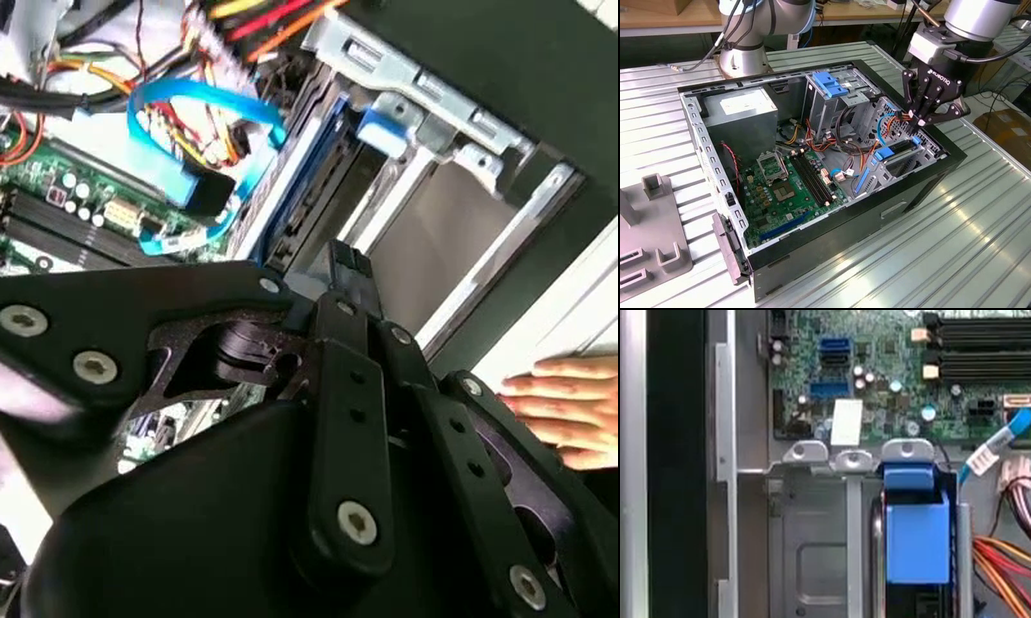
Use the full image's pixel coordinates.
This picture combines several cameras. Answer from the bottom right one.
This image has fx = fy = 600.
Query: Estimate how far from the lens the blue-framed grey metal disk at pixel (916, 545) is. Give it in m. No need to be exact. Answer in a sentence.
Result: In camera coordinates, the blue-framed grey metal disk at pixel (916, 545) has a depth of 0.20 m.
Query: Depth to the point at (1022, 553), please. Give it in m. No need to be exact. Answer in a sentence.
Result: The point at (1022, 553) appears at a camera distance of 0.28 m.
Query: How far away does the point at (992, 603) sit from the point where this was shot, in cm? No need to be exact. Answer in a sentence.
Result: In this image, the depth of the point at (992, 603) is roughly 34 cm.
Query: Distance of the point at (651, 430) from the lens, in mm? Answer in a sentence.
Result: The camera sees the point at (651, 430) at a depth of 195 mm.
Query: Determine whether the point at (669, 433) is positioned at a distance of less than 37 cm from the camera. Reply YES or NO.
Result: YES
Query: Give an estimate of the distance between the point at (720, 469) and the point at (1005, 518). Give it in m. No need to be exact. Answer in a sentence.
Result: The segment joining the point at (720, 469) and the point at (1005, 518) has a length of 0.20 m.
